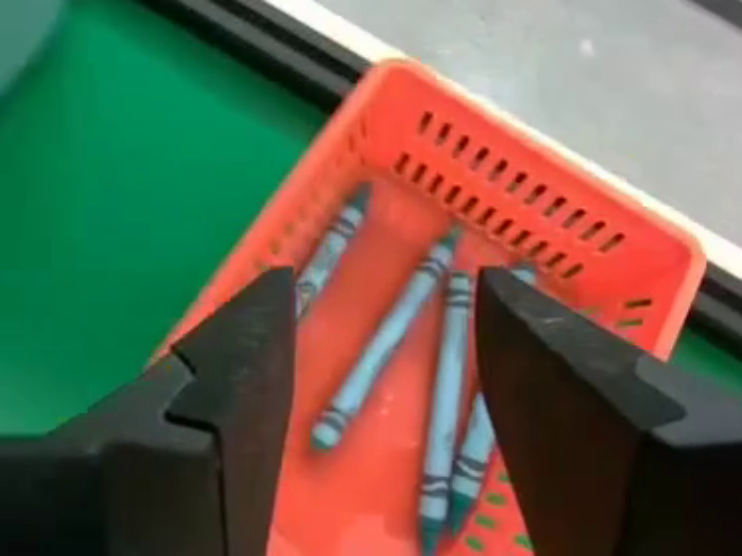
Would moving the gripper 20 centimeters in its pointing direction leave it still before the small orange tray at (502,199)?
no
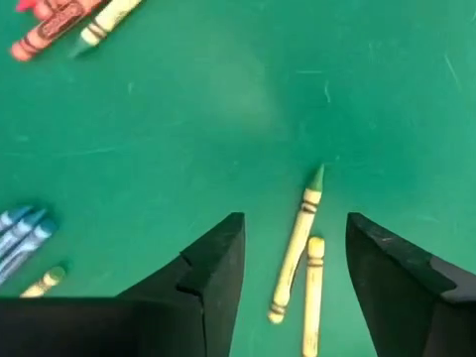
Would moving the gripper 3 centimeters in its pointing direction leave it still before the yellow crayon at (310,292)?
yes
